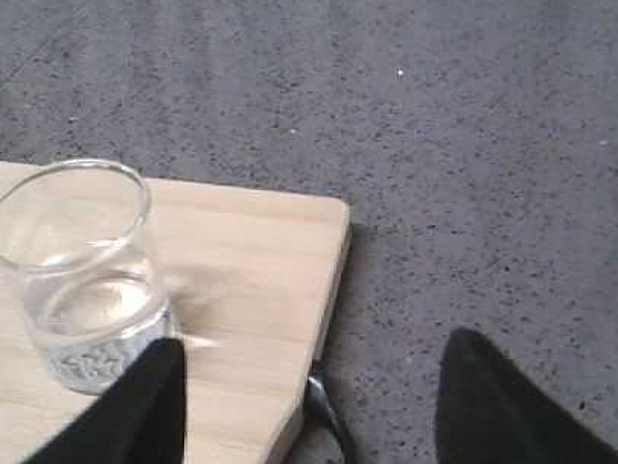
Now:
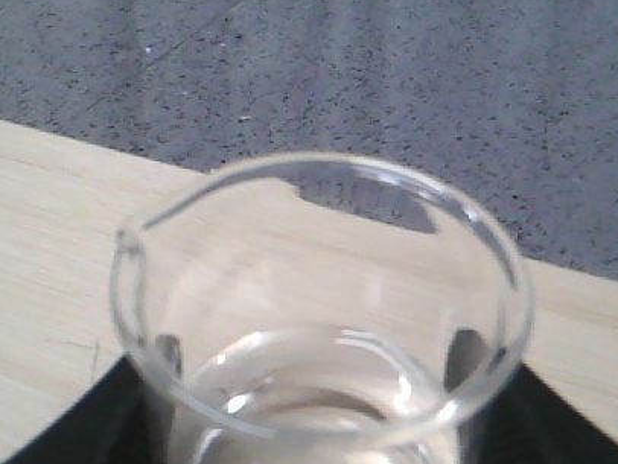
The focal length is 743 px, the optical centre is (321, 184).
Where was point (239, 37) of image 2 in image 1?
[66, 54]
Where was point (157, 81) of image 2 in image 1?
[6, 99]
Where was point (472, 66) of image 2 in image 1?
[237, 55]
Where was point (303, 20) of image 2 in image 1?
[115, 33]
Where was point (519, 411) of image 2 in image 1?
on the gripper
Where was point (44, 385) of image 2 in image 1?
out of view
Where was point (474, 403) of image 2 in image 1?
moved
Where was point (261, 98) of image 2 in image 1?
[84, 102]
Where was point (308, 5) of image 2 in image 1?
[118, 19]
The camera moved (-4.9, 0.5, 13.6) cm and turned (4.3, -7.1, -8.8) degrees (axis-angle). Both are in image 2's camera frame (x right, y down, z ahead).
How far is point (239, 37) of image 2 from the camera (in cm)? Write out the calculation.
Match in image 1: (66, 54)
Lens distortion: small
With the camera's turn undone = (66, 54) rotated by (-4.3, 7.1, 8.8) degrees = (185, 85)
Shift in x = 185 − 239 = -54 px
Pixels from centre = 185 − 321 = -136 px
Depth = (focal length × move right − pixels from centre × move ahead) / shift = (743 × (-4.9) − (-136) × 13.6) / (-54) = (-3640.7 − (-1849.6)) / (-54) = -1791.1 / (-54) = 33.2 cm
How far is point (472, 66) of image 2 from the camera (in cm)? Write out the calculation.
Match in image 1: (237, 55)
Lens distortion: small
With the camera's turn undone = (237, 55) rotated by (-4.3, 7.1, 8.8) degrees = (346, 108)
Shift in x = 346 − 472 = -126 px
Pixels from centre = 346 − 321 = 25 px
Depth = (focal length × move right − pixels from centre × move ahead) / shift = (743 × (-4.9) − 25 × 13.6) / (-126) = (-3640.7 − 340) / (-126) = -3980.7 / (-126) = 31.6 cm
